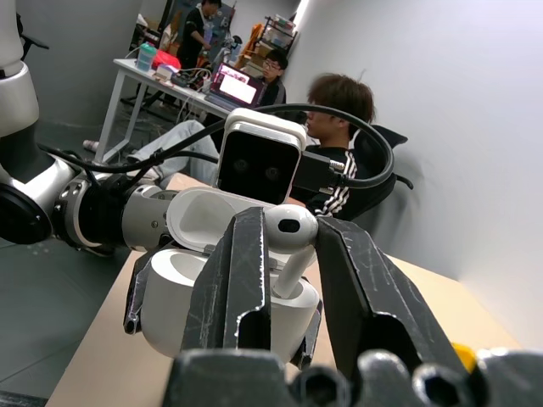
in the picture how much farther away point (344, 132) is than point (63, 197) Point (344, 132) is farther by 80.8 cm.
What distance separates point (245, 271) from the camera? About 6.6 cm.
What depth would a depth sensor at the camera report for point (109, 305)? It's 31.2 cm away.
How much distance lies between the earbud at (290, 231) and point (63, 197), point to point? Looks like 25.9 cm.
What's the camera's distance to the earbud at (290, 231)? The depth is 9.7 cm.
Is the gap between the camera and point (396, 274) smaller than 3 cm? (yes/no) no
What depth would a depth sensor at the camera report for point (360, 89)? I'd say 105.3 cm.
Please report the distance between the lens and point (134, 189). 28.4 cm or so.
